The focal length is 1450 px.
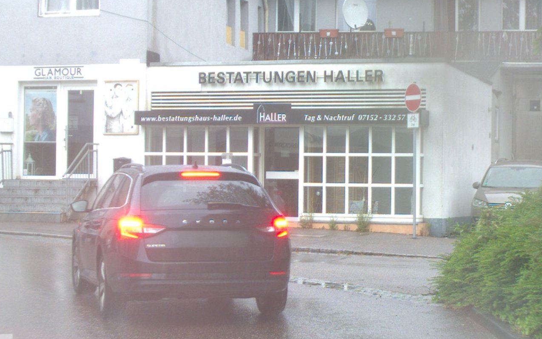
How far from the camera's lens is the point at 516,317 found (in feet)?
40.3

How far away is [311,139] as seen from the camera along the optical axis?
32.2 meters

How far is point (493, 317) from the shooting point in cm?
1313

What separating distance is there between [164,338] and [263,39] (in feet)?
96.7

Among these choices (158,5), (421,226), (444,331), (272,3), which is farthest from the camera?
(272,3)

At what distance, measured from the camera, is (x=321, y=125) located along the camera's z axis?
32.7 m

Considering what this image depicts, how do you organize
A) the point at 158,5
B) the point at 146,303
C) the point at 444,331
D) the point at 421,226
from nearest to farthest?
the point at 444,331
the point at 146,303
the point at 421,226
the point at 158,5

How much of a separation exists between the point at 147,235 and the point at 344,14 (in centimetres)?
3043

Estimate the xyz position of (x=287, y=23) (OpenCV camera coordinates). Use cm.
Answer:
(49, -429, 4317)

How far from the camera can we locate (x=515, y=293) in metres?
12.7

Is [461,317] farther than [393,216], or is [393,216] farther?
[393,216]

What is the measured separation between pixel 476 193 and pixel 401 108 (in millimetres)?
3147

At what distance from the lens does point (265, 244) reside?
42.6 feet

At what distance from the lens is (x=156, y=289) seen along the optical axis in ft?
42.3

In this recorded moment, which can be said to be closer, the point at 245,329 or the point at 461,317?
the point at 245,329

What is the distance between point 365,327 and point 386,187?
61.6ft

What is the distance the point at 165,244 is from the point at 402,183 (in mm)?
19132

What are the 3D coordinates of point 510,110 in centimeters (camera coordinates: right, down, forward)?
(669, -164, 4048)

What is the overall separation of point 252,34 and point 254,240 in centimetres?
2862

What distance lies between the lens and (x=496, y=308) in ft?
43.6

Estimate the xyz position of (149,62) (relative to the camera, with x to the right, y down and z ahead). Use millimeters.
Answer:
(-2849, -2494, 34155)

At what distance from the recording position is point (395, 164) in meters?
32.5

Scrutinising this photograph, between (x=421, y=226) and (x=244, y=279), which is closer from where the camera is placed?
(x=244, y=279)
